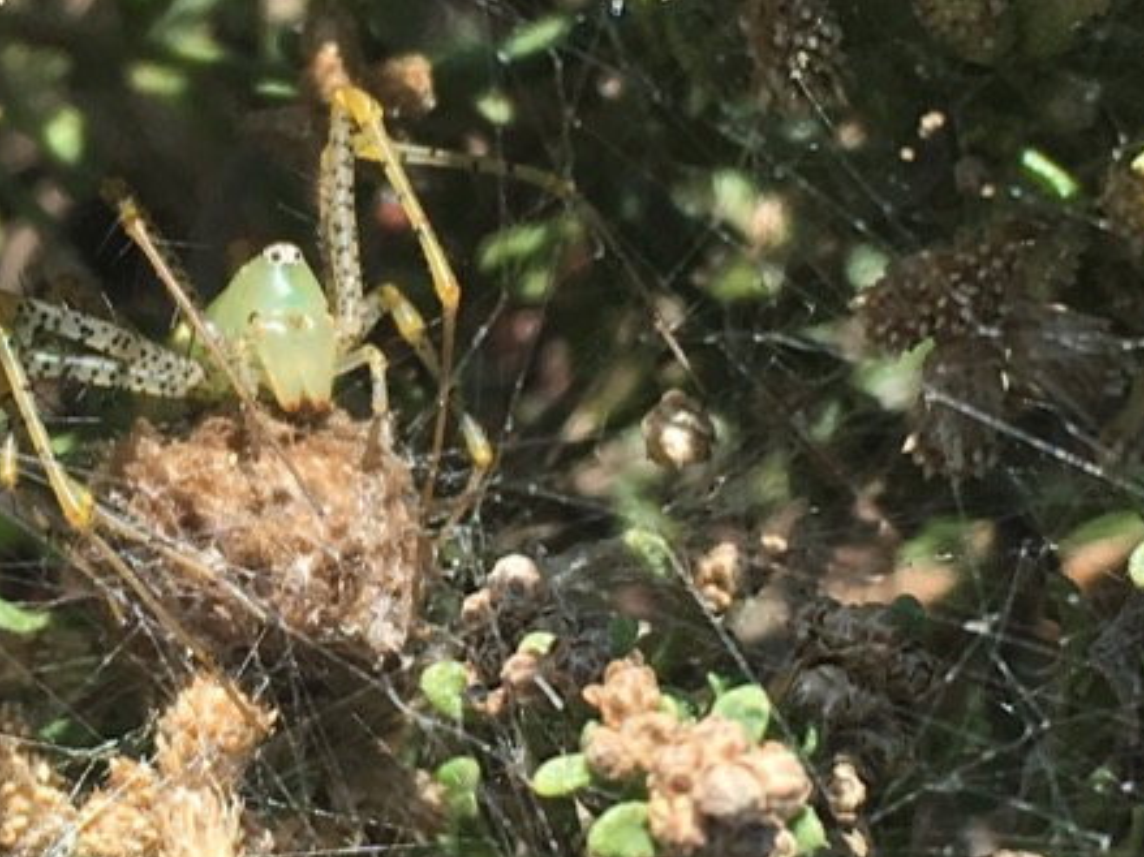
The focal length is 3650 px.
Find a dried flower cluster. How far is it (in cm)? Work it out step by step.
Position in the image: (983, 342)
Opposite edges: (968, 240), (991, 464)
Size in pixels = sqrt((991 - 968)^2 + (464 - 240)^2) = 225 px
True size ≈ 1.3 cm
Distance = focal length * true size / size in pixels = 3650 * 1.3 / 225 = 21.1 cm
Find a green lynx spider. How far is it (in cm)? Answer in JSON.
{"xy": [241, 321], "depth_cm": 23.3}
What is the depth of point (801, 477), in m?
0.225
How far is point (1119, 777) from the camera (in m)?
0.209
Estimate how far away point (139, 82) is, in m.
0.228
